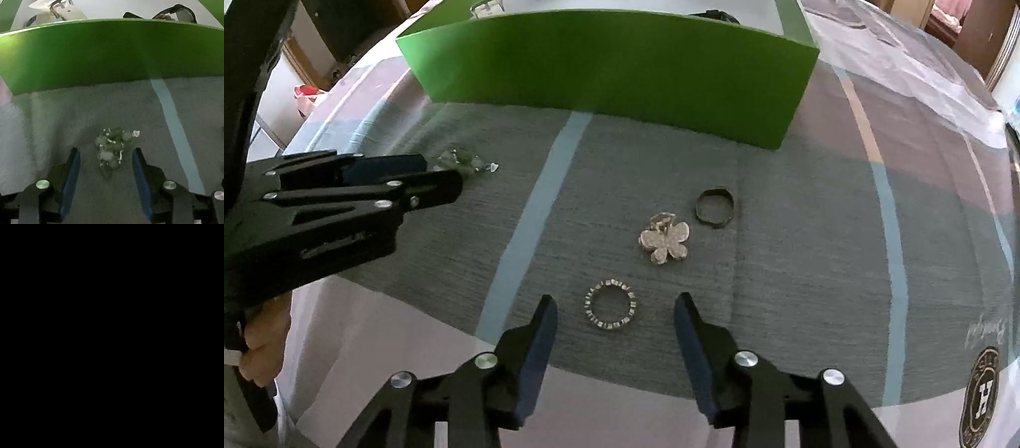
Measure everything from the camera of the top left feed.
**Question:** Can you measure the green box at (x=119, y=48) to the black watch at (x=176, y=10)?
[A] 0.166 metres
[B] 0.093 metres
**Answer:** A

**Question:** For this image, is the white watch at (x=63, y=7) less than 0.2 metres away from the camera?
[A] Yes
[B] No
**Answer:** A

**Question:** Give the 3D distance separating the point at (x=69, y=50) and the white watch at (x=63, y=7).
[A] 0.049 metres
[B] 0.023 metres
[C] 0.034 metres
**Answer:** A

**Question:** How distant is the point at (x=158, y=128) from the point at (x=150, y=32)?
[A] 0.026 metres
[B] 0.145 metres
[C] 0.047 metres
[D] 0.082 metres
**Answer:** D

**Question:** what depth is the point at (x=150, y=32) at
[A] 0.305 metres
[B] 0.187 metres
[C] 0.115 metres
**Answer:** C

**Question:** So how far away from us is the point at (x=158, y=128) in this picture?
[A] 0.150 metres
[B] 0.041 metres
[C] 0.022 metres
[D] 0.079 metres
**Answer:** A

